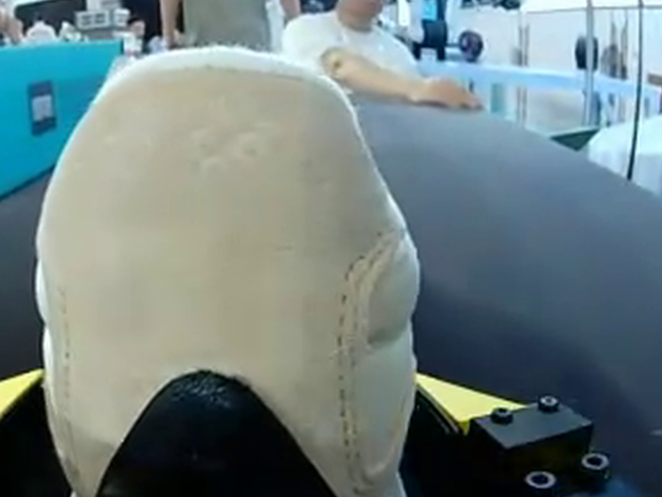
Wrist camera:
- depth to pixel (605, 14): 307.5 centimeters.
- pixel (452, 381) distance from viewpoint: 18.6 centimeters.
- pixel (516, 253) distance from lens: 29.8 centimeters.
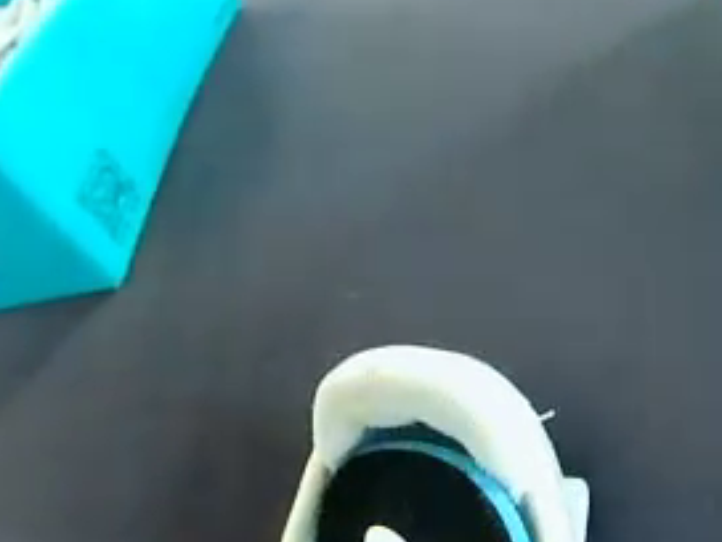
- depth to pixel (622, 394): 20.5 centimeters.
- pixel (163, 110) distance from viewpoint: 34.7 centimeters.
- pixel (646, 166) distance from lens: 26.5 centimeters.
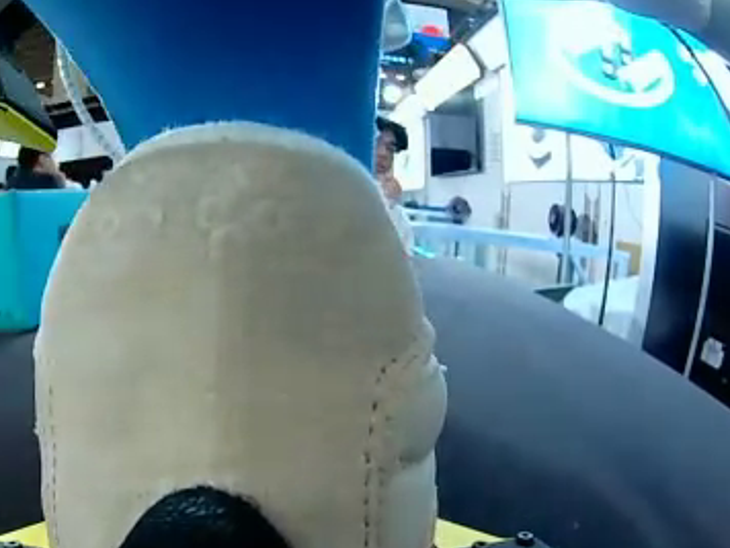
- depth to pixel (517, 243): 214.1 centimeters.
- pixel (517, 477) distance from viewpoint: 18.1 centimeters.
- pixel (173, 267) distance from lens: 5.0 centimeters.
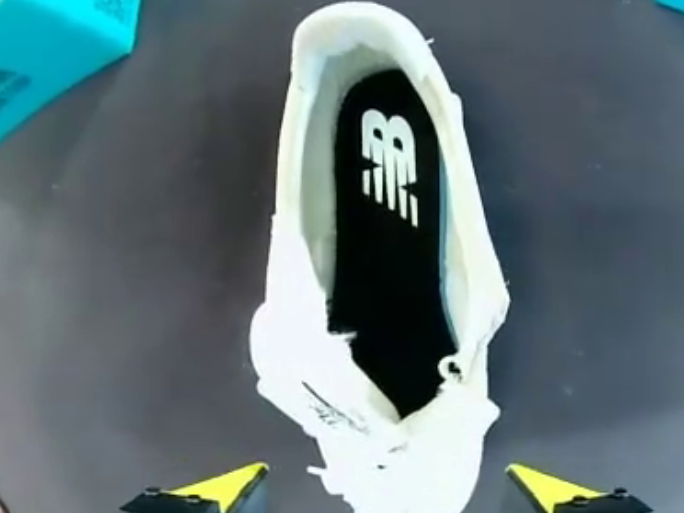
- depth to pixel (401, 41): 11.5 centimeters.
- pixel (583, 67) distance from viewpoint: 20.1 centimeters.
- pixel (475, 135) distance from lens: 21.9 centimeters.
